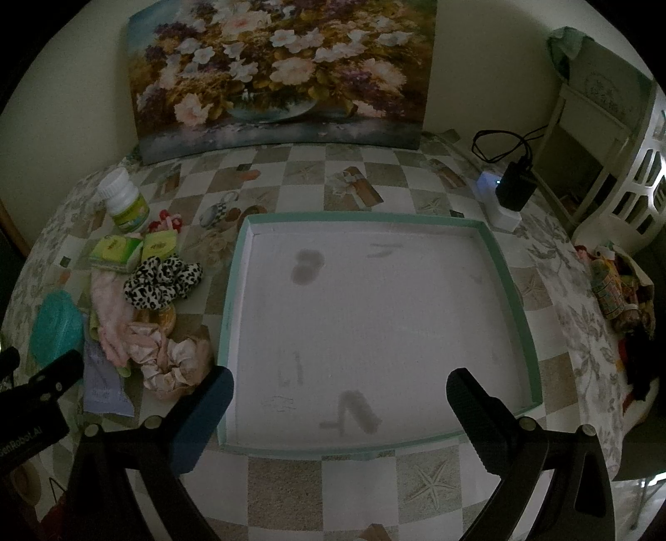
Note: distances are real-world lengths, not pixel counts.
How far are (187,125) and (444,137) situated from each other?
21.49 inches

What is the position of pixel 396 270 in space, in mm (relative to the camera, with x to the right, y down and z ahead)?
(64, -24, 272)

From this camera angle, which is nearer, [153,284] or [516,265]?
[153,284]

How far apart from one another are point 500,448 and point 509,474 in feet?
0.04

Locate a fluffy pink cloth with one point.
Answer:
(108, 308)

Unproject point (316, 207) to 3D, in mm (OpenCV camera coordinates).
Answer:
(-28, -111, 320)

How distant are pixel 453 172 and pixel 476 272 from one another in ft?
0.76

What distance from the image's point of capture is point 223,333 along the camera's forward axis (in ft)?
0.65

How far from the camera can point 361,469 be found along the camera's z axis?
17.6 cm

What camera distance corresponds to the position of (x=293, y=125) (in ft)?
1.29

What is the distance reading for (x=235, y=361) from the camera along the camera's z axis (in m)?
0.21

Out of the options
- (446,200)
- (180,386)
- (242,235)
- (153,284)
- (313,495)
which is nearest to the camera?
(313,495)

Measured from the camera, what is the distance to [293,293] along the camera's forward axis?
25.3cm

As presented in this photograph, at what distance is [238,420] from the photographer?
19.1 centimetres

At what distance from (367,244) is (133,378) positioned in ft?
1.00

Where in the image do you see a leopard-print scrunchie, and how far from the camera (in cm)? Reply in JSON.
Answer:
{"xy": [162, 277], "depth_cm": 21.7}

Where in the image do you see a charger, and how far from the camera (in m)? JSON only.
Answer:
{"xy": [514, 189], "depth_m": 0.286}

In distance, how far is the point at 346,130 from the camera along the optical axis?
40.5 cm

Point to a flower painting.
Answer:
[283, 71]

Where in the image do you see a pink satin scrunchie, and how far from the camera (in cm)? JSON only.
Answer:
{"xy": [173, 362], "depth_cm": 19.4}

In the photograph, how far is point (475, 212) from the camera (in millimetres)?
342

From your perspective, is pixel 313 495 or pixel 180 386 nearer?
pixel 313 495

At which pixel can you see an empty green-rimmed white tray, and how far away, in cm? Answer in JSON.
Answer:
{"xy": [233, 300], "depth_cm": 22.3}
